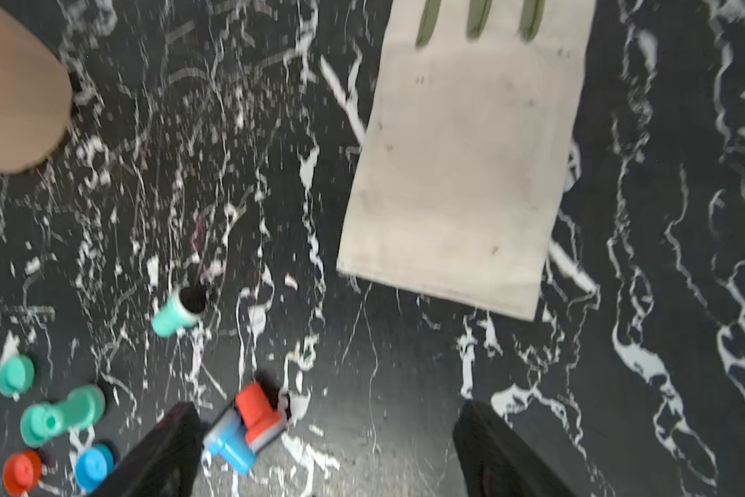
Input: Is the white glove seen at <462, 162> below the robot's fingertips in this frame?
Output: no
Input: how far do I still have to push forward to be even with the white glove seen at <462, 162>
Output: 16.9 centimeters
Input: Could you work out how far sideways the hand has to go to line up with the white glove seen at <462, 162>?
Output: 8.4 centimeters to the right
